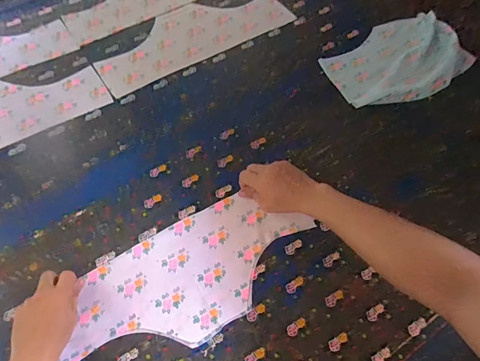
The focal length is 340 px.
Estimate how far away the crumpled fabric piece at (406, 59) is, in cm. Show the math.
Endpoints: (343, 98), (455, 31)
Real span ≈ 28.3 cm
Span in pixels = √((455 - 343)² + (98 - 31)²) = 131 px
Distance = focal length · real span / span in pixels = 340 · 28.3 / 131 = 73.5 cm
